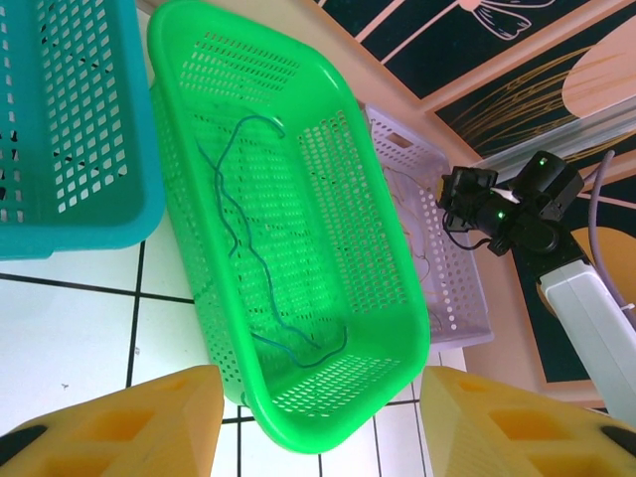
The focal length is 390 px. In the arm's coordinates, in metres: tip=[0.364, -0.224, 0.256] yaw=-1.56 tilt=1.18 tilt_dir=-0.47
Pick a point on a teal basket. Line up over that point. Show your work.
Teal basket: at (80, 174)
Going straight down, the gripper lands at: (23, 424)
Error right in the picture: about -0.026 m (measured in the arm's xy plane; from this camera angle, the point appears right of the landing spot)
Error up in the picture: about 0.150 m
Picture right, in the arm's axes = (cos(yaw), sin(yaw)) = (cos(-1.56), sin(-1.56)) = (0.011, -1.000)
Picture up, in the arm's axes = (-sin(yaw), cos(yaw)) = (1.000, 0.011)
Move = error right * picture right + error up * picture up = -0.026 * (0.011, -1.000) + 0.150 * (1.000, 0.011) = (0.150, 0.028) m
New position = tip + move = (0.364, -0.224) + (0.150, 0.028) = (0.514, -0.196) m
Distance to move = sqrt(0.150^2 + 0.028^2) = 0.153 m
Lined up already (within 0.02 m)? 0.153 >= 0.02, so no
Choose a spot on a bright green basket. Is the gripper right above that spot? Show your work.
Bright green basket: at (310, 191)
Going straight down, the gripper lands at: (23, 424)
Error right in the picture: about 0.224 m
Error up in the picture: about 0.281 m
Picture right, in the arm's axes = (cos(yaw), sin(yaw)) = (cos(-1.56), sin(-1.56)) = (0.011, -1.000)
Picture up, in the arm's axes = (-sin(yaw), cos(yaw)) = (1.000, 0.011)
Move = error right * picture right + error up * picture up = 0.224 * (0.011, -1.000) + 0.281 * (1.000, 0.011) = (0.283, -0.221) m
New position = tip + move = (0.364, -0.224) + (0.283, -0.221) = (0.647, -0.445) m
Distance to move = sqrt(0.283^2 + (-0.221)^2) = 0.359 m
Lined up (within 0.02 m)? 0.359 >= 0.02, so no
